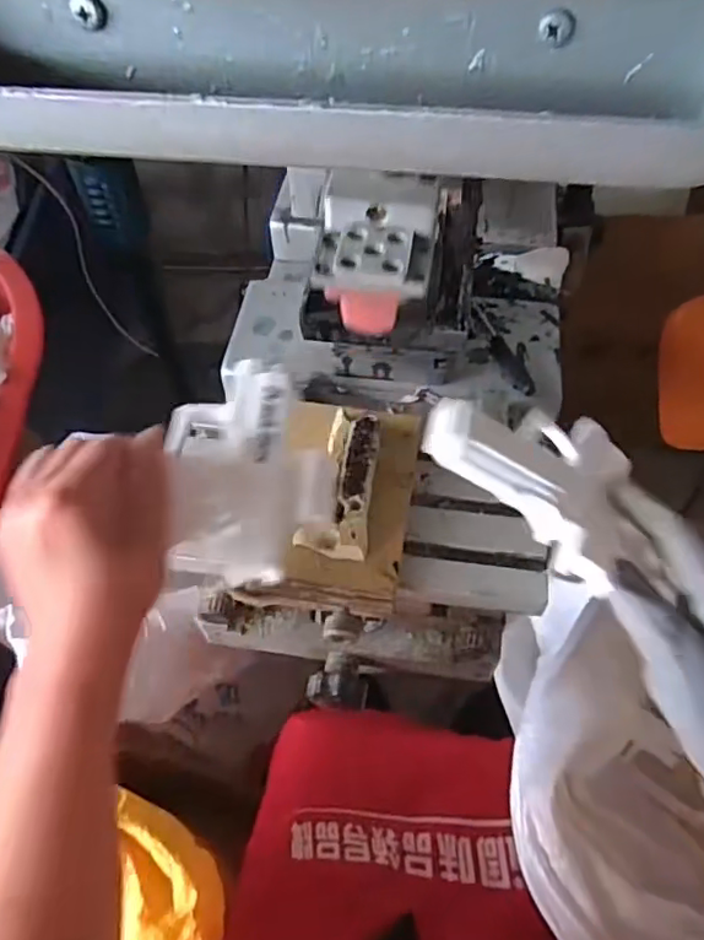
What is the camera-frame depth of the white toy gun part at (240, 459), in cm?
35.7
